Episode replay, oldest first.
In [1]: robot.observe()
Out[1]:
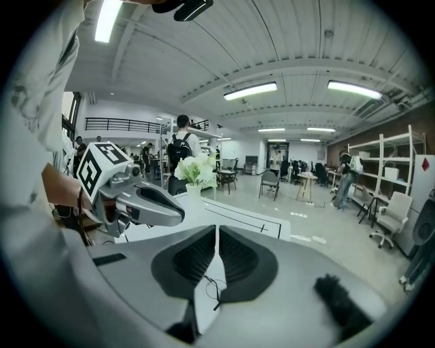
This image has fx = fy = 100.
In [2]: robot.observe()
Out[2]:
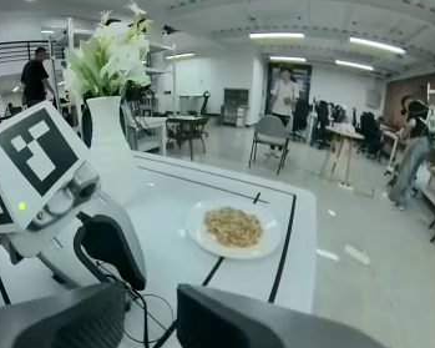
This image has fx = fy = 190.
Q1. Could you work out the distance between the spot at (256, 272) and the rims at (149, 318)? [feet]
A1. Approx. 0.5 feet

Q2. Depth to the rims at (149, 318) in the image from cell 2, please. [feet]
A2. Approx. 0.5 feet

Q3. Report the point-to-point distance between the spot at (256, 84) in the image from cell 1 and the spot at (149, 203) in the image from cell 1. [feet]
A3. Approx. 9.5 feet

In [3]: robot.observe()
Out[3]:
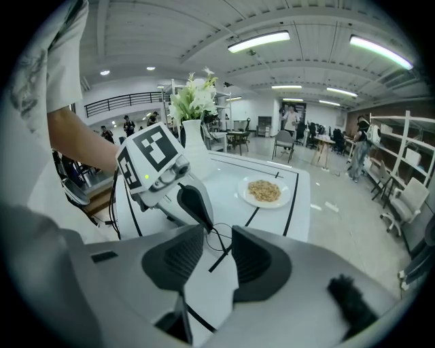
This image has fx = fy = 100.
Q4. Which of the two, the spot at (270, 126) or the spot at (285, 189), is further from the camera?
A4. The spot at (270, 126)

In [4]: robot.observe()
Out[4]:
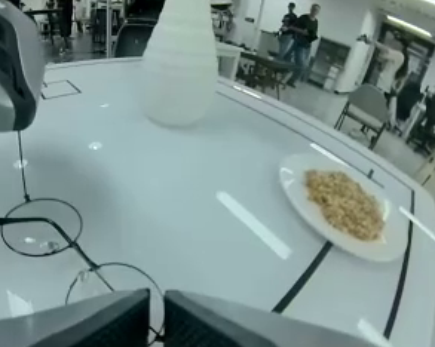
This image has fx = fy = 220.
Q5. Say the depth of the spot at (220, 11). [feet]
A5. Approx. 7.9 feet

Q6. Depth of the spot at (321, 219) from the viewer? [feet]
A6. Approx. 0.6 feet

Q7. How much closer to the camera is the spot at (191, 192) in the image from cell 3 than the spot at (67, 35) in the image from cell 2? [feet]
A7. 3.9 feet

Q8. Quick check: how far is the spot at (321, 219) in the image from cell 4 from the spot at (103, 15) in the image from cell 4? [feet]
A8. Approx. 15.7 feet

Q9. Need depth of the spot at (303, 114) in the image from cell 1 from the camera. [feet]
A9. Approx. 9.1 feet

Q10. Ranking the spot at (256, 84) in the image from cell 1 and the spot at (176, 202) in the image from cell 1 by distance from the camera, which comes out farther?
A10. The spot at (256, 84) in the image from cell 1

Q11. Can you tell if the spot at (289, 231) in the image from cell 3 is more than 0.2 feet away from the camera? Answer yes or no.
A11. Yes

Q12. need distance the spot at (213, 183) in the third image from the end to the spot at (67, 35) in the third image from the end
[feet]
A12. Approx. 7.8 feet

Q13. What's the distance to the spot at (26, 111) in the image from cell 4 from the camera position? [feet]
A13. Approx. 0.3 feet

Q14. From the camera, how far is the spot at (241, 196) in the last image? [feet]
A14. Approx. 0.7 feet

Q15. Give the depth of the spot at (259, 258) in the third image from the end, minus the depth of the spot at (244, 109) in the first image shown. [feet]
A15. -10.1 feet

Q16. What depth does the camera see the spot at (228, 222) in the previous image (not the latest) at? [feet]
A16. Approx. 0.7 feet

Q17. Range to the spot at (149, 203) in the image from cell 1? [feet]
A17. Approx. 0.4 feet

